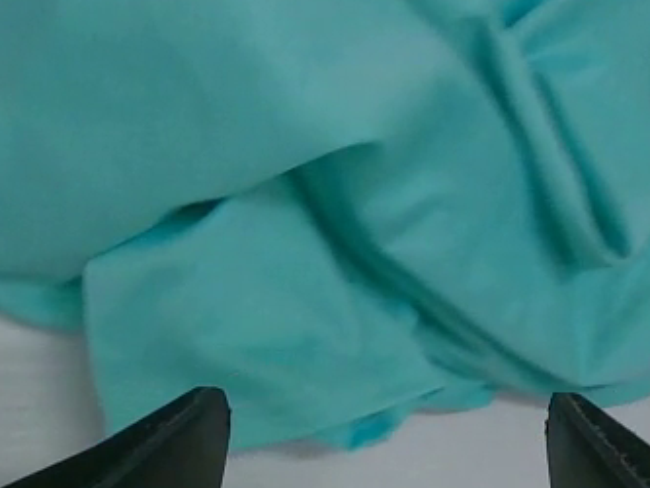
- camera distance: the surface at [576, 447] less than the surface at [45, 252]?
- Yes.
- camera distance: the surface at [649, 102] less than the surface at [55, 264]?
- No.
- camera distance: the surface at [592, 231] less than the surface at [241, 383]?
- No.
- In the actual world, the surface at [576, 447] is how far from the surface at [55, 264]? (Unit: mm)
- 179 millimetres.
